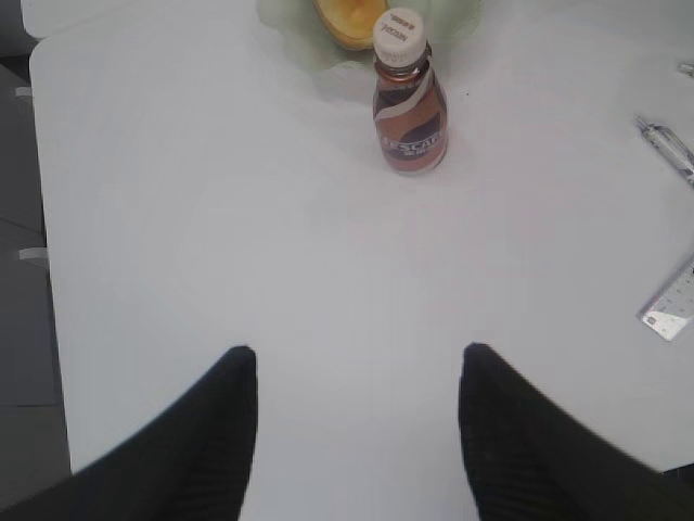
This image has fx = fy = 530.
Tell me how much farther the gripper must advance to line up with the white pen at (x=664, y=140). Roughly is fine. 0.33m
Is the gripper more to the left than the white pen at (x=664, y=140) is? Answer yes or no. yes
